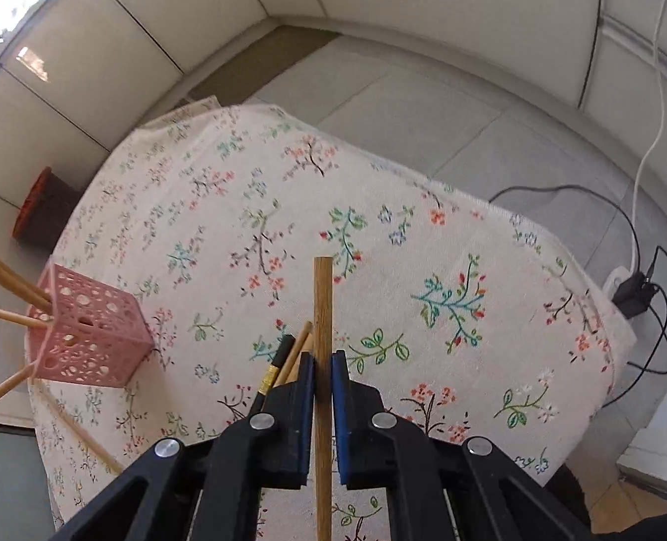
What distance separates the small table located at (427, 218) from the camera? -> 18.8 cm
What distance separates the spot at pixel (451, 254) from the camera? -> 17.5 cm
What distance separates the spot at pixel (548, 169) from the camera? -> 42.9 cm
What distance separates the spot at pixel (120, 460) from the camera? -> 19.8 cm
